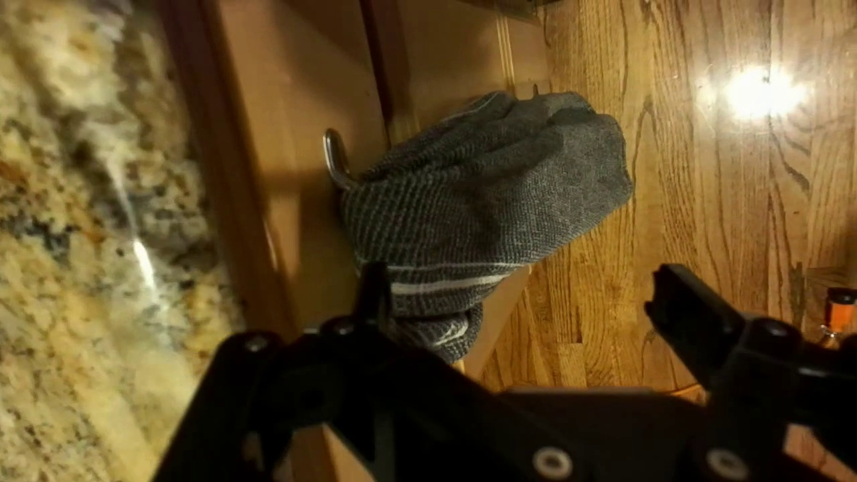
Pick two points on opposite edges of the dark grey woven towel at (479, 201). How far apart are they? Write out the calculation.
Actual span ≈ 10.7 cm
Edge pixels: (417, 136), (536, 261)
Apparent span = sqrt((536 - 417)^2 + (261 - 136)^2) = 173 px
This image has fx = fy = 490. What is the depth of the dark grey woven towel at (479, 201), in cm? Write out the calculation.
Distance from the camera = focal length * actual span / apparent span = 490 * 10.7 / 173 = 30.3 cm
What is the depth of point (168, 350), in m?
0.128
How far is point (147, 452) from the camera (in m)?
0.140
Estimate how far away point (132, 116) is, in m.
0.116
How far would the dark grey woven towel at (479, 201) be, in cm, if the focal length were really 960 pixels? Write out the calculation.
Distance from the camera = focal length * actual span / apparent span = 960 * 10.7 / 173 = 59.4 cm
